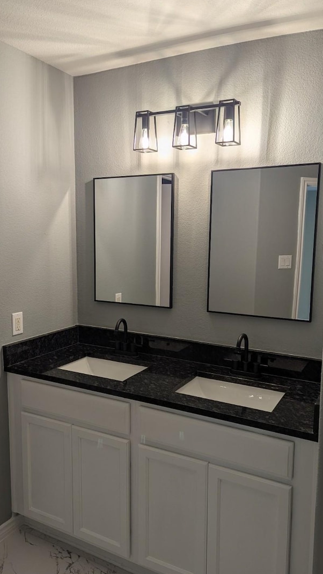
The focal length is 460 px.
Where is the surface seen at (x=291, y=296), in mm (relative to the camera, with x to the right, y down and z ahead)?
(611, 43, 2150)

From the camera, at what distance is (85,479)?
2.15 meters

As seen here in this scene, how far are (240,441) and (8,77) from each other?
2.00 meters

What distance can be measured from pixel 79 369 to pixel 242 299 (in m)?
0.95

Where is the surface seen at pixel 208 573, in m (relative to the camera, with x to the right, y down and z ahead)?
(0.19, 1.17, 1.86)

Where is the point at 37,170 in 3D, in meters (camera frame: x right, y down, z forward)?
(-0.67, -0.63, 2.46)

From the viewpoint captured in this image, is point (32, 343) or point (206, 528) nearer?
point (206, 528)

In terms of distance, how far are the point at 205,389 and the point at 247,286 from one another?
0.55 meters

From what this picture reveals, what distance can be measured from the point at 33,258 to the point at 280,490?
166 centimetres

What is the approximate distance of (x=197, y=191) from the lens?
235 cm

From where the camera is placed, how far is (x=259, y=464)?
170 cm

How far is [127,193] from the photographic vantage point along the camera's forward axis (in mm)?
2541

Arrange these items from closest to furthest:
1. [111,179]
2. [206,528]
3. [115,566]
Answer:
[206,528], [115,566], [111,179]

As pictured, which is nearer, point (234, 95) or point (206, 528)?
point (206, 528)

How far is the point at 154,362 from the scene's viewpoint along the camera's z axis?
241cm

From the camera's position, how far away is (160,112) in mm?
2314

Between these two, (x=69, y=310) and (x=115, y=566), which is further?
(x=69, y=310)

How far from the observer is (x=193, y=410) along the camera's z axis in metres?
1.80

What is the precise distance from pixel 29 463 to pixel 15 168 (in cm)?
152

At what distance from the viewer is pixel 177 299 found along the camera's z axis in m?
2.47

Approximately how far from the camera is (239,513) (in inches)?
69.4

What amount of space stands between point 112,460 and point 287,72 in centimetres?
193

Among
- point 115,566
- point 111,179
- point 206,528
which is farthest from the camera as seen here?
point 111,179
